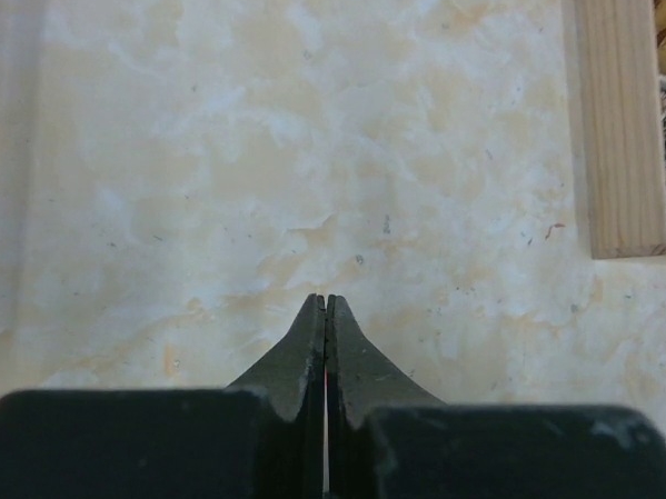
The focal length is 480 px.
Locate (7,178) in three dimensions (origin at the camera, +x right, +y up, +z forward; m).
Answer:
(-0.127, 0.028, 0.183)

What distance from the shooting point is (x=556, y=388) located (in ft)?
1.005

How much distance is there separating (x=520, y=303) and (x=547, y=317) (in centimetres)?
2.4

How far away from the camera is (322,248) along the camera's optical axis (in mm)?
241

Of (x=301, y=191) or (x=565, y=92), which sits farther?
(x=565, y=92)

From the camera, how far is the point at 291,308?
0.231 m

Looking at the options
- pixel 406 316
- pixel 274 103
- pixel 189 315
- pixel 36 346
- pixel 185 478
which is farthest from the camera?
pixel 406 316

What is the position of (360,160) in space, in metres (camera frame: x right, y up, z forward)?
(0.015, 0.047, 0.256)

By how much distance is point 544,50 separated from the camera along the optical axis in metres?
0.331

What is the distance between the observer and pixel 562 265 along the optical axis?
31.9cm

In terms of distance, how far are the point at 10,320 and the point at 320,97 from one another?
17.2 centimetres

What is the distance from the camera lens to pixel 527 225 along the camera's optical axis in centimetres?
30.8

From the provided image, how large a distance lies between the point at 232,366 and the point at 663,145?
0.288 m

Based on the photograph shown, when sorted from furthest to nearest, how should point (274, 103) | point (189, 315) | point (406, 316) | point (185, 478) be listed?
1. point (406, 316)
2. point (274, 103)
3. point (189, 315)
4. point (185, 478)

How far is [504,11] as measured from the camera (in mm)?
317

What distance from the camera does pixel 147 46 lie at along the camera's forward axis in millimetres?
212

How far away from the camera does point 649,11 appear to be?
0.998 ft

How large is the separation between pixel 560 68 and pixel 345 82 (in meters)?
0.178

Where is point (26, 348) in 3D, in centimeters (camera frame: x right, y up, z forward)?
(-11.8, -3.8, 18.0)

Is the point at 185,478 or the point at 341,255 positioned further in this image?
the point at 341,255

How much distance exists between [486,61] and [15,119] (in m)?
0.262

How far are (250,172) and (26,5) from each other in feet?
0.371

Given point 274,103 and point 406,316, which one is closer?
point 274,103
